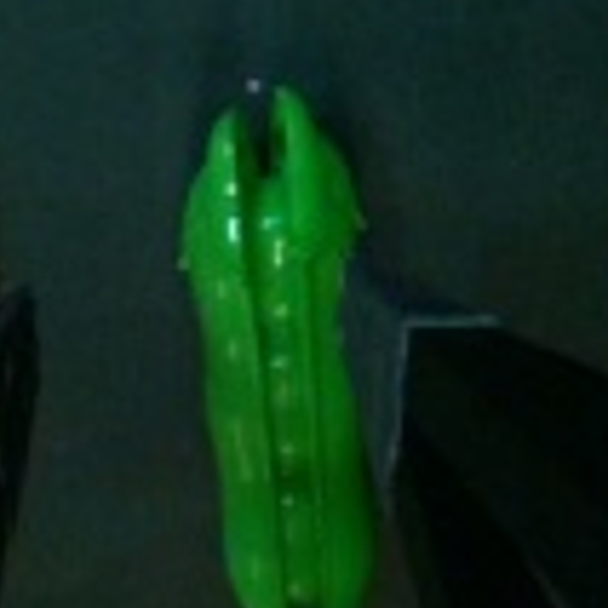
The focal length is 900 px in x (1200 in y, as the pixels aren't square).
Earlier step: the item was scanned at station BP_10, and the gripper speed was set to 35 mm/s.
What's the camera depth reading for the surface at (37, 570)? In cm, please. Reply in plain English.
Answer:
The camera sees the surface at (37, 570) at a depth of 21.5 centimeters.
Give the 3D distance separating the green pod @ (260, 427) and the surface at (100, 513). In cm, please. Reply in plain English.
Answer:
A straight line from the green pod @ (260, 427) to the surface at (100, 513) would be 6.5 centimeters long.
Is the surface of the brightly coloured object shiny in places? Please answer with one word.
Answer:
Yes
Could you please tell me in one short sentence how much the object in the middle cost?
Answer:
I'm sorry, but the photo doesn't show how much it cost.
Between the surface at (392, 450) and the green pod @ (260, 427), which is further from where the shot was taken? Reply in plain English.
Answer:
Depth comparison of the green pod @ (260, 427) and the surface at (392, 450): the farther is the green pod @ (260, 427).
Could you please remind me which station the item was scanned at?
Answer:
Station BP_10
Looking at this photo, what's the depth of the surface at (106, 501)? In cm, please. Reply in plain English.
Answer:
The camera is separated from the surface at (106, 501) by 20.9 centimeters.
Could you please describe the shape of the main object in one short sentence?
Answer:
It is long and narrow, with a notch splitting one end into two tips.
